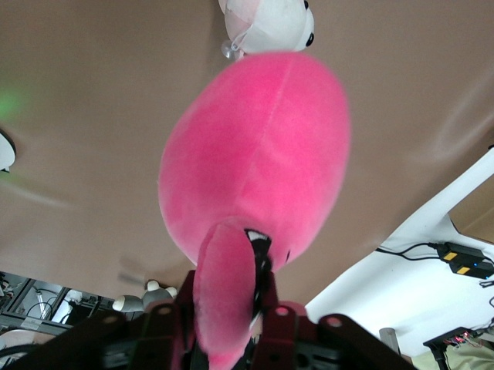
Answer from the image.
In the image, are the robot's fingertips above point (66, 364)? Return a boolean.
true
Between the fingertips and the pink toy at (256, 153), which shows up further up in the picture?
the pink toy at (256, 153)
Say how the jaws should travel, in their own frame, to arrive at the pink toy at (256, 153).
15 mm to the right, then 81 mm up, then 17 mm forward
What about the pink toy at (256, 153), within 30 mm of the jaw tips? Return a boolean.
false
